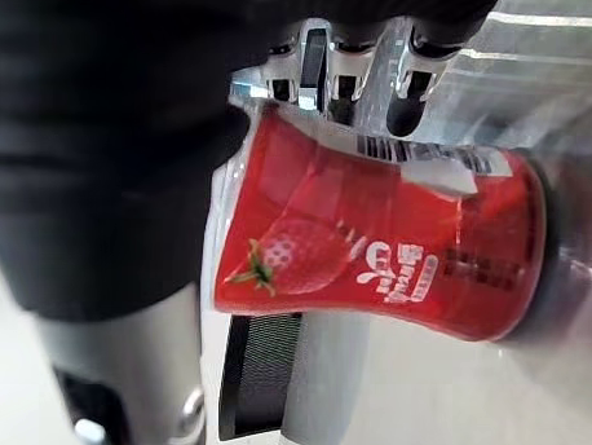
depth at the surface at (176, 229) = 0.062 meters
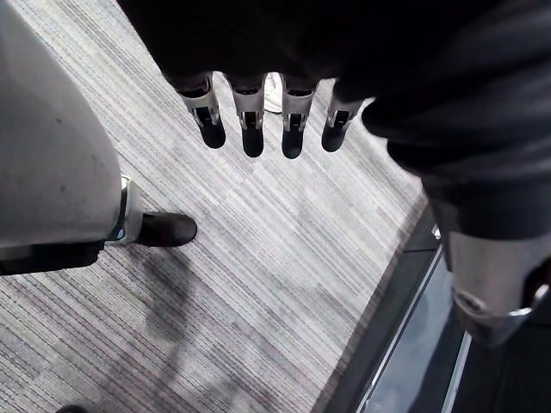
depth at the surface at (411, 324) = 0.567 meters
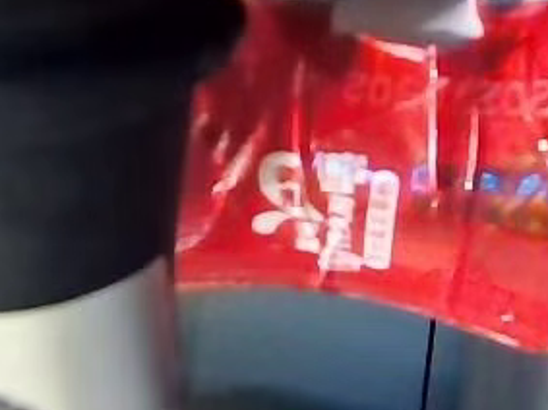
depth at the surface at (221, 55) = 0.059 meters
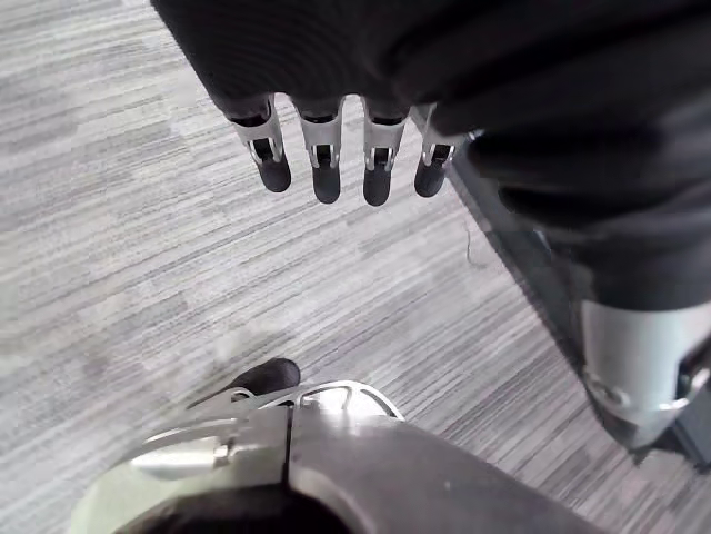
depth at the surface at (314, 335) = 0.603 meters
